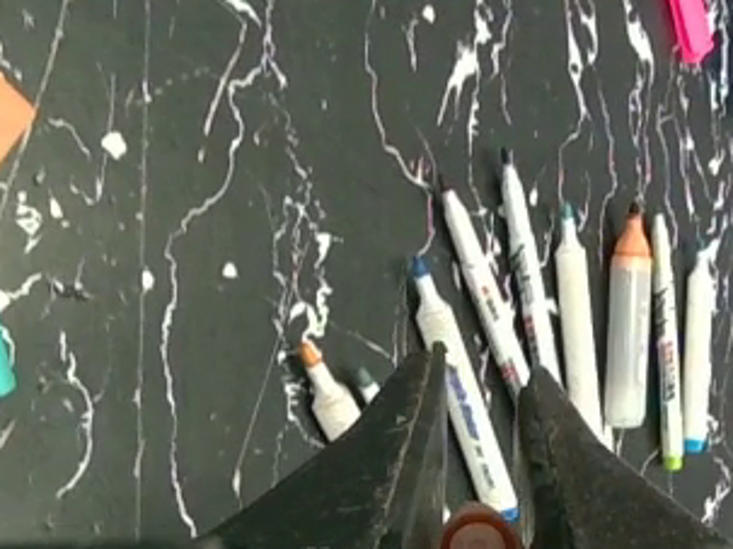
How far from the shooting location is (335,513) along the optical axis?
8.7 centimetres

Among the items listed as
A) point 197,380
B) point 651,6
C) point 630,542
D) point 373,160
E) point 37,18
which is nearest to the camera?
point 630,542

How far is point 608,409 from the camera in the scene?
1.380 feet

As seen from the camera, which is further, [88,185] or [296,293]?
[296,293]

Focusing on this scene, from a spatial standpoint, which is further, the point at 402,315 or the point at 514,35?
the point at 514,35

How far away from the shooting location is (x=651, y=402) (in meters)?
0.462

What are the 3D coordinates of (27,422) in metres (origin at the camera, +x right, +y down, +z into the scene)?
(-0.080, 0.035, 0.238)

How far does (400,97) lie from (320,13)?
43 mm

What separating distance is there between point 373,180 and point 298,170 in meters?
0.033

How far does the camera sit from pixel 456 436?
350 millimetres

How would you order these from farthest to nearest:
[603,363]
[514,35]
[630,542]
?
[603,363] > [514,35] > [630,542]

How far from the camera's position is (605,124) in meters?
0.428

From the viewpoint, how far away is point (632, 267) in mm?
422

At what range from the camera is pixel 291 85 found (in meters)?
0.294

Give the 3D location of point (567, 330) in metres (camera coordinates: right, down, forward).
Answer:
(0.085, 0.023, 0.395)

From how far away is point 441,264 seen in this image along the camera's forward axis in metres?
0.346

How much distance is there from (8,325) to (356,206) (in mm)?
119

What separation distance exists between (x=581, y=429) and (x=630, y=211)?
13.38 inches

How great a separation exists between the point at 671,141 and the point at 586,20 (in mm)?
96

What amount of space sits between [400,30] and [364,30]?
1.8cm

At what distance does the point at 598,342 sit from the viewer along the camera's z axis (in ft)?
1.392

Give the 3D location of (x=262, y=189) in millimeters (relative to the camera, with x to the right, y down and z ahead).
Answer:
(-30, -25, 287)

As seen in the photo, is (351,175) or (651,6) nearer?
(351,175)
